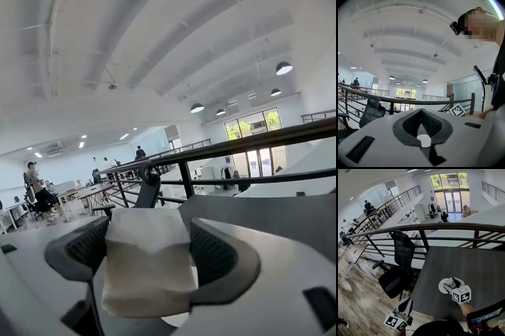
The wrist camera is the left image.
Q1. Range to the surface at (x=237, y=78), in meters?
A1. About 4.53 m from the camera.

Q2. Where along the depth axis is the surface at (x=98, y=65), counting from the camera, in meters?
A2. I'd estimate 2.13 m.

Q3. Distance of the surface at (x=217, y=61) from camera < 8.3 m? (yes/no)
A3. Yes.

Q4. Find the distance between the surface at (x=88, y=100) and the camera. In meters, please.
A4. It's roughly 2.84 m from the lens.

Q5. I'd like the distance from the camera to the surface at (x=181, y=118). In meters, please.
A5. Somewhere near 5.93 m.

